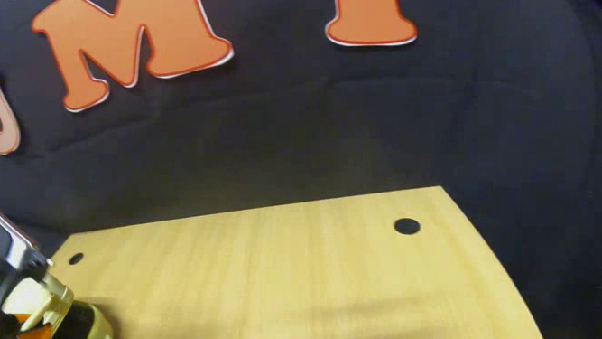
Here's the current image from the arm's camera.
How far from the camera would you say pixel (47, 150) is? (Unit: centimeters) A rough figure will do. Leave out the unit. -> 50
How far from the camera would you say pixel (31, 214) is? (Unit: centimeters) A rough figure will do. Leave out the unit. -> 60
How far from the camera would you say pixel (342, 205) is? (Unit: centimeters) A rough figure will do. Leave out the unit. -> 64
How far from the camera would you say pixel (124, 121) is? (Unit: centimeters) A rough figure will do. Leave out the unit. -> 50
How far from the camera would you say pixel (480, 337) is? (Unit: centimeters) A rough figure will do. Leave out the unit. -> 29
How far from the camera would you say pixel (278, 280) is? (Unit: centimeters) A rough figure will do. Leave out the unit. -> 46
